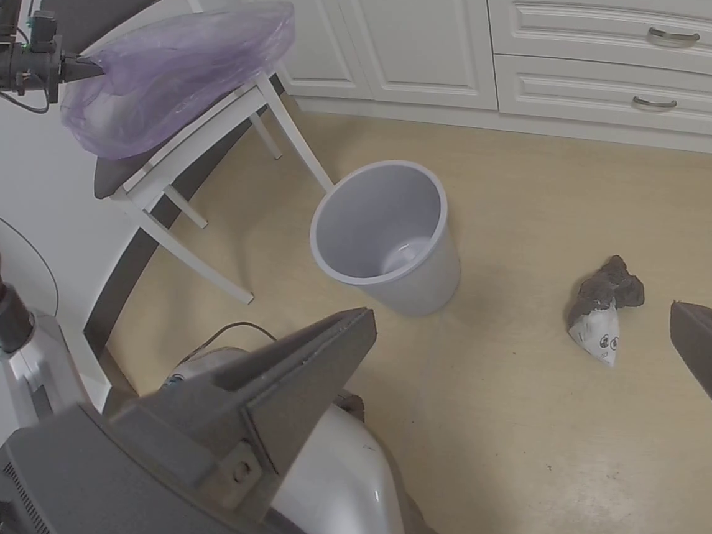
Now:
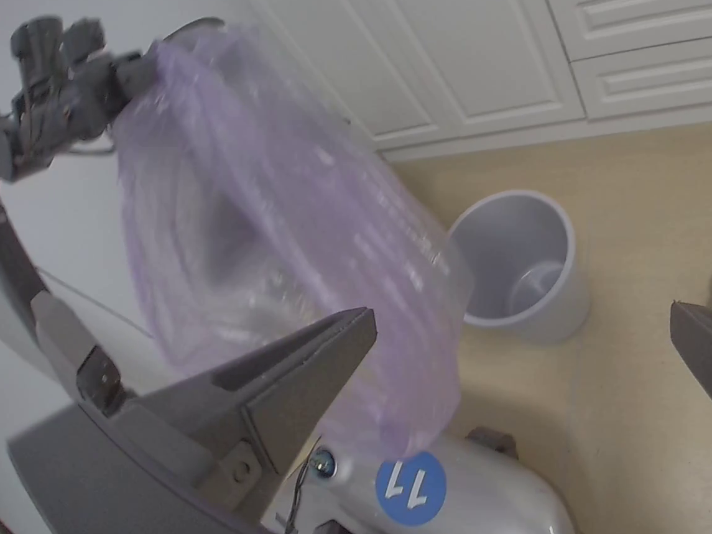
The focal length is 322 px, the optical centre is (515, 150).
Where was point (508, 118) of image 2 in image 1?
[424, 93]
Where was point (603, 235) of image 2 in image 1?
[485, 224]
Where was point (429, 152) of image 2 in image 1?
[342, 108]
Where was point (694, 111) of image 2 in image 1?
[599, 129]
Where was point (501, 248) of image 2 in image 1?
[383, 214]
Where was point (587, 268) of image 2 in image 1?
[463, 251]
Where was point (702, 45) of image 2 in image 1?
[620, 70]
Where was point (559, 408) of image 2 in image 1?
[410, 378]
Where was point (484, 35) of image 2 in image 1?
[418, 6]
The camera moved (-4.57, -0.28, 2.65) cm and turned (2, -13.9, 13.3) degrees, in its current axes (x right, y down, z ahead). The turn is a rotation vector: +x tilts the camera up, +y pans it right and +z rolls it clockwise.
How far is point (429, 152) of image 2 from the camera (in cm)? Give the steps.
Match in image 1: (342, 108)
Lens distortion: too large to triangulate
Estimated depth ≈ 111.7 cm
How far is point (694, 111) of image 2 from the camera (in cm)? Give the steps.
Match in image 1: (599, 129)
Lens distortion: too large to triangulate
Estimated depth ≈ 75.9 cm
